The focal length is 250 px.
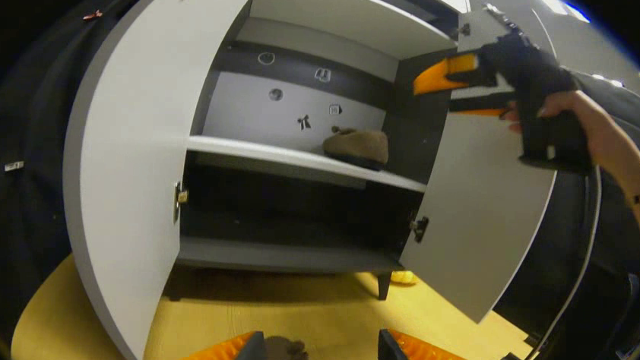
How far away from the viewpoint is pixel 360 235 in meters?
0.600

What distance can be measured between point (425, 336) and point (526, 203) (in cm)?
36.5

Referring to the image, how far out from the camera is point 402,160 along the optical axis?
0.595m

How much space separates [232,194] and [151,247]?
406mm

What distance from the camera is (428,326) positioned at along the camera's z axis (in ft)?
1.330

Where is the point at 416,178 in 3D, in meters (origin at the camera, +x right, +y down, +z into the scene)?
(0.222, -0.009, 0.534)

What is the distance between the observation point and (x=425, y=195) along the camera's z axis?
0.468 m

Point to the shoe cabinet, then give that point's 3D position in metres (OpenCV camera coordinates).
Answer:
(293,172), at (-0.072, -0.025, 0.646)

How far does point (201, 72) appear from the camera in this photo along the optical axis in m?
0.279

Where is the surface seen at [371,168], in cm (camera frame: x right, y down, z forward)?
(9.7, -2.6, 45.6)

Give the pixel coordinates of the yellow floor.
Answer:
(64, 323)

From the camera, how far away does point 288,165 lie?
640 millimetres

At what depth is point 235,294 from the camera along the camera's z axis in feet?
1.360

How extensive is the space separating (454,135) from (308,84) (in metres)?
0.404

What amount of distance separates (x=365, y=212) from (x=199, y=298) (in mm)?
497

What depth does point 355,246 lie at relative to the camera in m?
0.520

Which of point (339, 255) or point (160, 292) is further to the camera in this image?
point (339, 255)

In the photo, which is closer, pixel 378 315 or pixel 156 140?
pixel 156 140
